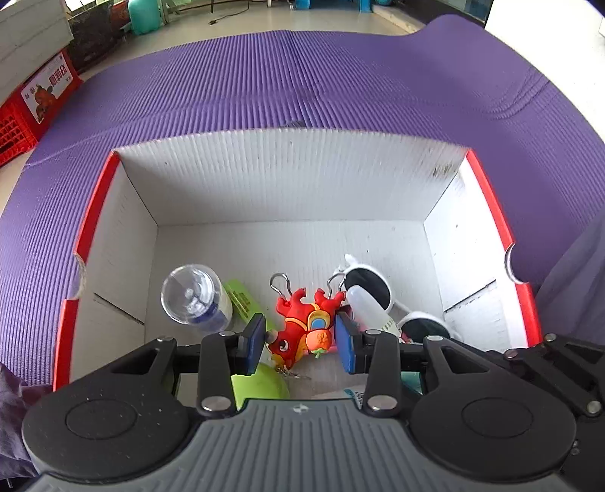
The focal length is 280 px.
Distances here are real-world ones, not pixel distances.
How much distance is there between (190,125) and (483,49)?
67.7 cm

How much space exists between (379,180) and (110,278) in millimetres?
216

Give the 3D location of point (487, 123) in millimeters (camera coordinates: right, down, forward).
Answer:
(358, -242, 410)

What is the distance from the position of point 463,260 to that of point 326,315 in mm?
138

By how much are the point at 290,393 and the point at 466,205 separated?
0.656ft

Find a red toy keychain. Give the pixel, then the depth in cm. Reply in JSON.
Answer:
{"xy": [303, 326], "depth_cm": 14.0}

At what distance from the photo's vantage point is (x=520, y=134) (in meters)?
0.39

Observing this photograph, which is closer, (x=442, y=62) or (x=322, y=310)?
(x=322, y=310)

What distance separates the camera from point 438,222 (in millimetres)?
243

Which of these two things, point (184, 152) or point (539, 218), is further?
point (539, 218)

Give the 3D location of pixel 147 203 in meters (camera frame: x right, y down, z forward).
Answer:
(-0.133, -0.042, 0.220)

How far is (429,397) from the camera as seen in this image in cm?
5.8

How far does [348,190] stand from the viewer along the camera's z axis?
0.23 meters

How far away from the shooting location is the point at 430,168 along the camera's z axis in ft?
0.67

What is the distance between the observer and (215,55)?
0.52 metres

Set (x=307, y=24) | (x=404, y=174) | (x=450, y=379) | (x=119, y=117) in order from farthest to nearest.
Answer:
(x=307, y=24) → (x=119, y=117) → (x=404, y=174) → (x=450, y=379)

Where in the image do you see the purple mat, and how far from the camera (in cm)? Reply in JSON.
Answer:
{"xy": [303, 76], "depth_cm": 45.4}

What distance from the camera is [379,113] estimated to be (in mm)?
394

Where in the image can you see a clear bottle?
[195, 299]

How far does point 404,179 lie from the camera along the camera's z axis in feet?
0.72
